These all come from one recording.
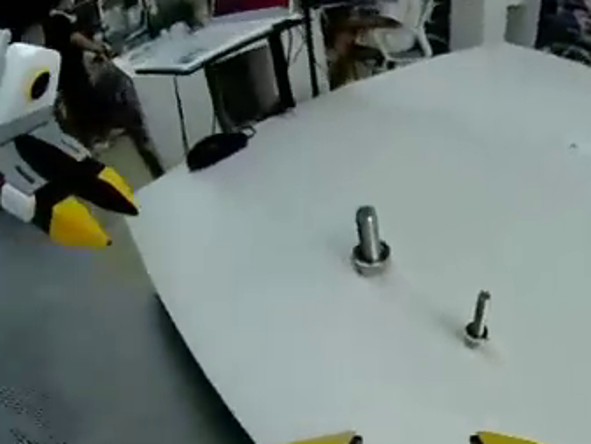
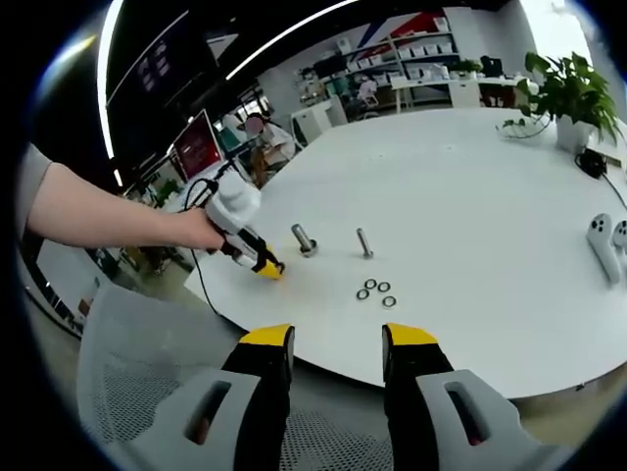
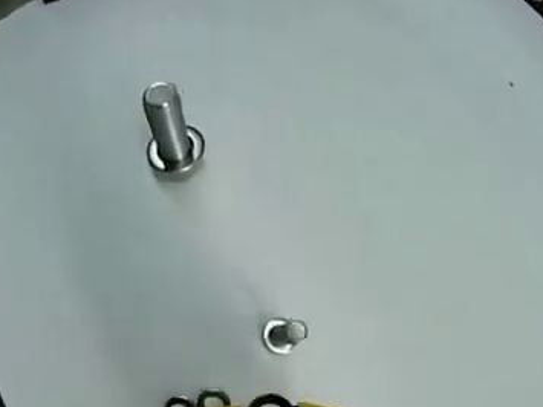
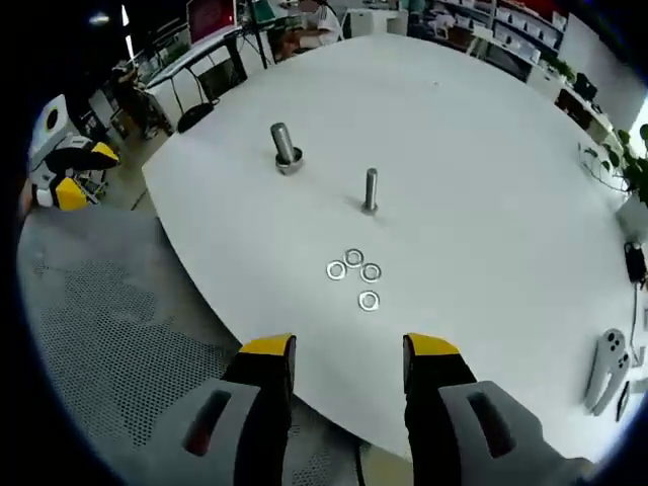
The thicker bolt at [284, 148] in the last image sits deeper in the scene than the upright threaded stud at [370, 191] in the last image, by 3.4 cm.
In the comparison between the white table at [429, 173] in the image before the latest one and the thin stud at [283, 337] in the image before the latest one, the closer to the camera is the thin stud.
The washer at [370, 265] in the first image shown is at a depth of 34.8 cm.
